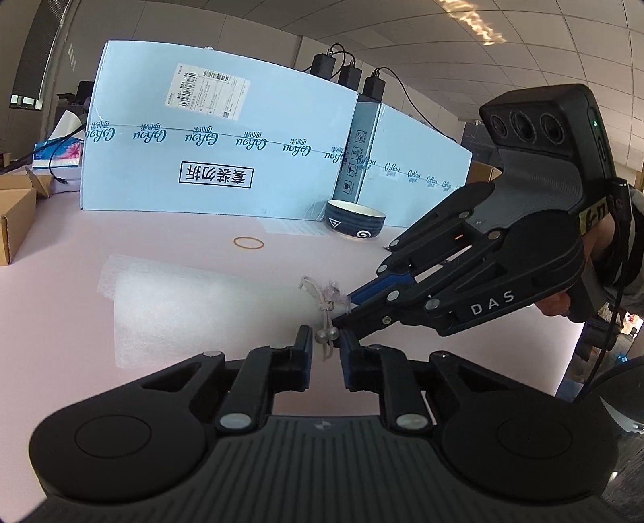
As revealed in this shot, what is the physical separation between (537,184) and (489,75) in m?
4.39

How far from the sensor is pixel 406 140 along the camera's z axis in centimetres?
66.0

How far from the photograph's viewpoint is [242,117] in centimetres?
45.0

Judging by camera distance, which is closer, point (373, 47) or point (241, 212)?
point (241, 212)

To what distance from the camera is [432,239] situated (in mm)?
178

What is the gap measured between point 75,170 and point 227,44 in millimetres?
3960

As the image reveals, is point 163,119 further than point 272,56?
No

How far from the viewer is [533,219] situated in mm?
126

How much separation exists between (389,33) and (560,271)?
4.11 meters

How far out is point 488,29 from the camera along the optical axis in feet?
6.46

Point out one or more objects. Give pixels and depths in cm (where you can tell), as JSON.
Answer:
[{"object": "rubber band", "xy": [248, 242]}, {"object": "dark bowl", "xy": [355, 226], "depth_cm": 51.7}, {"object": "blue box", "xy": [213, 145], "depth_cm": 44.7}, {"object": "string", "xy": [324, 318]}]

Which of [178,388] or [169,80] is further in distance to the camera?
[169,80]

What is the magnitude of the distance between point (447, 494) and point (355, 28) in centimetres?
428.0

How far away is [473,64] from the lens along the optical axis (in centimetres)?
294.7

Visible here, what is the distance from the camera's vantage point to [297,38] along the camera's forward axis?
11.754 ft

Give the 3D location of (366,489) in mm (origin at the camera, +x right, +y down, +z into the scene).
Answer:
(7, 38, 40)

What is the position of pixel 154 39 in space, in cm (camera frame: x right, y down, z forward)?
(-215.2, -286.8, 261.4)

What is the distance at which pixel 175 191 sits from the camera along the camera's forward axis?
44.6 centimetres
